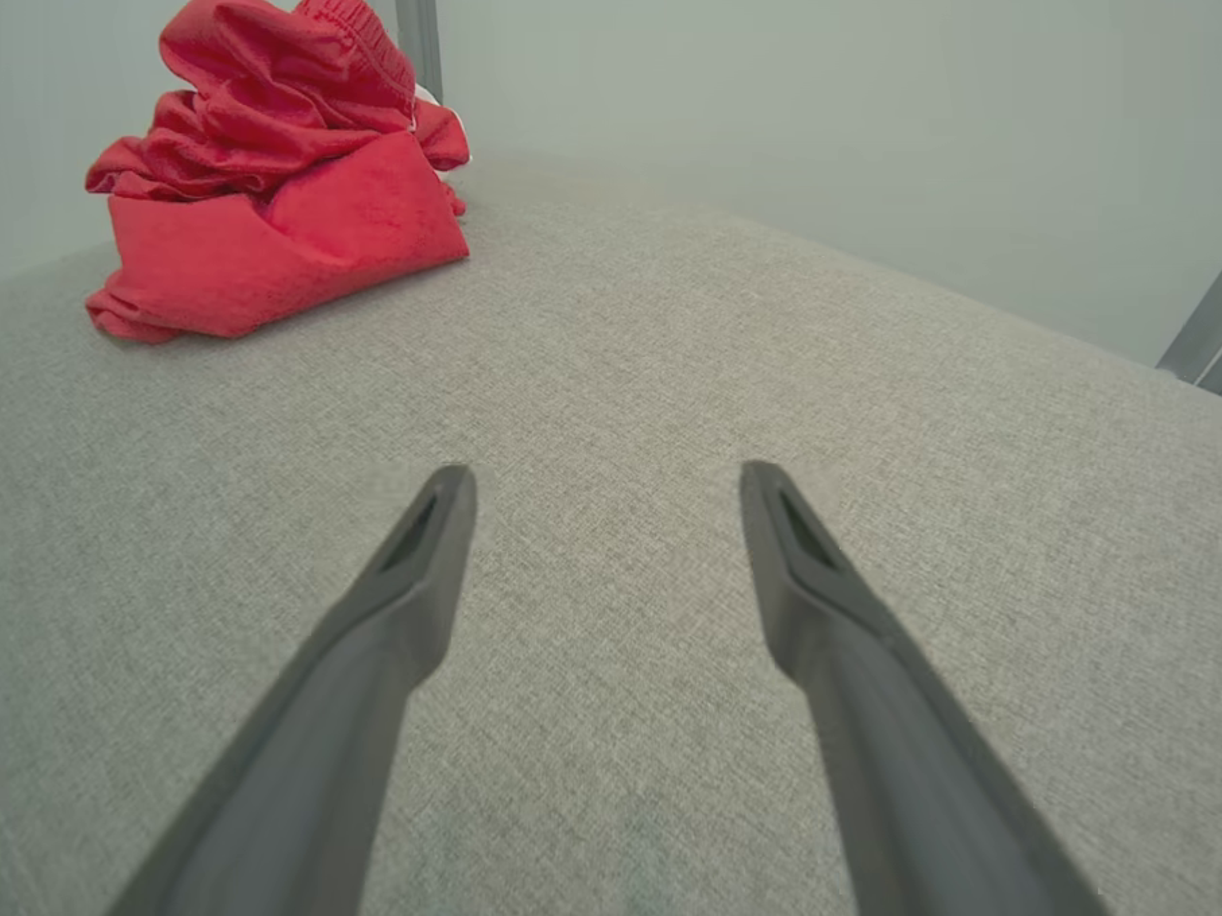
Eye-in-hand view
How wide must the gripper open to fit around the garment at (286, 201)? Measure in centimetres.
About 19.5 cm across.
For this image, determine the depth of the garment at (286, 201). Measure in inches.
12.6 in, roughly.
